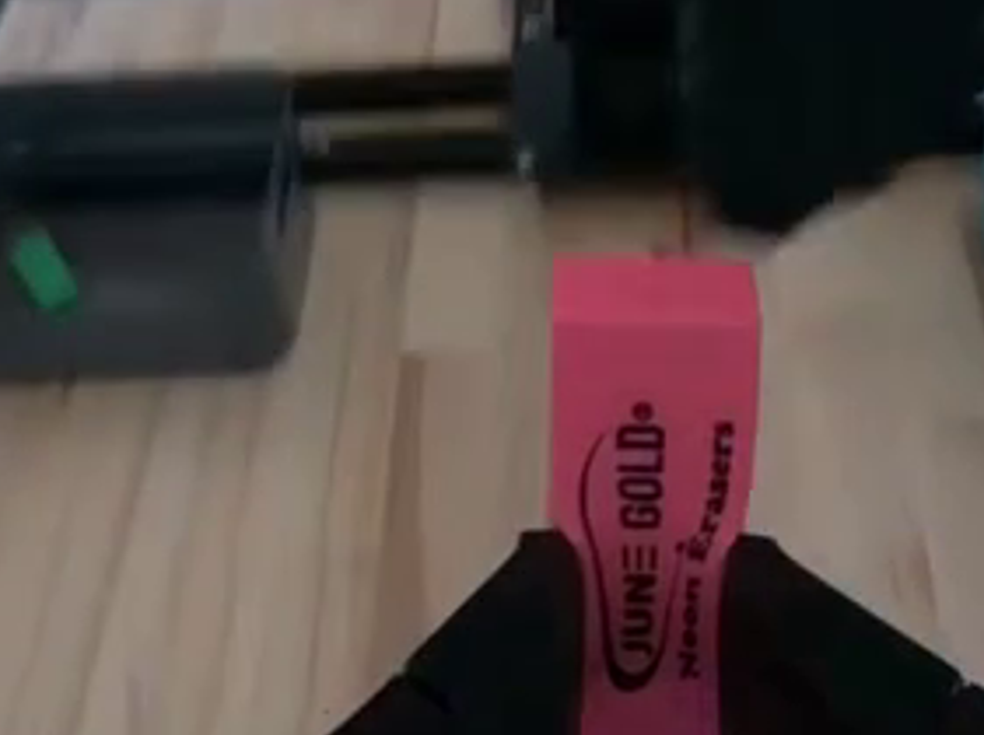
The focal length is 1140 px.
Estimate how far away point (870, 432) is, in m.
0.51
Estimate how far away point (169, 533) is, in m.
0.51
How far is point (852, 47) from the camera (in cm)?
10.7
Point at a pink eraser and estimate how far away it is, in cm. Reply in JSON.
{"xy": [660, 334], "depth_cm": 10.4}
